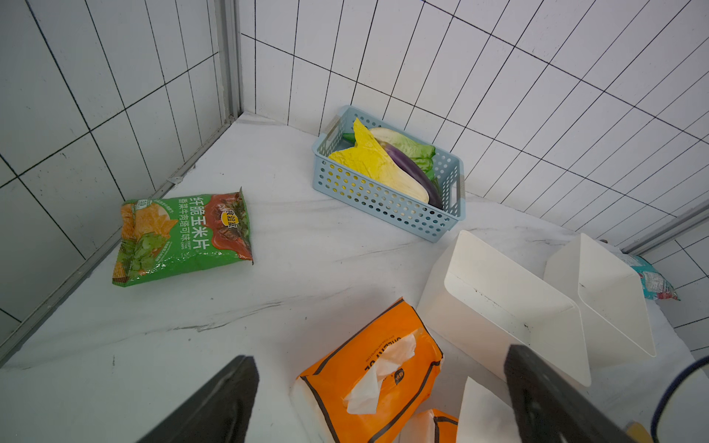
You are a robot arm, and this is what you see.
Operator: If the hand keeps moving straight where it points, how far until the fingertips are level with the green snack bag @ (182,238)? Give it in centimeters.
Robot: 20.0
Operator: how far sideways is the green snack bag @ (182,238) from the tool tip
Give it in centimeters.
Robot: left by 22.5
